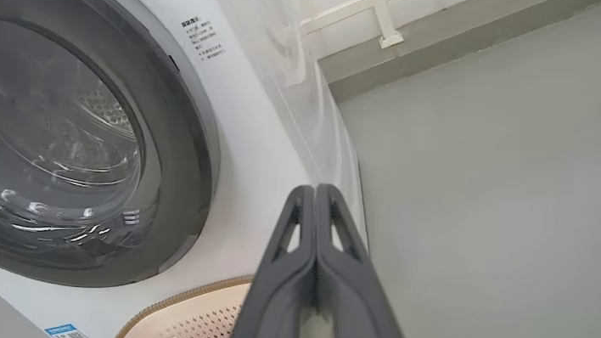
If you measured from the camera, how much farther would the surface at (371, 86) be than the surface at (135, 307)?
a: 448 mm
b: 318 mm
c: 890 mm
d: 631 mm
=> d: 631 mm
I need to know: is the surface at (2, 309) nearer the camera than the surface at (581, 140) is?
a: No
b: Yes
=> a: No
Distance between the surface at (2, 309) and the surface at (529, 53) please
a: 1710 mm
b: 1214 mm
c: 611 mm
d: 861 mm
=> a: 1710 mm
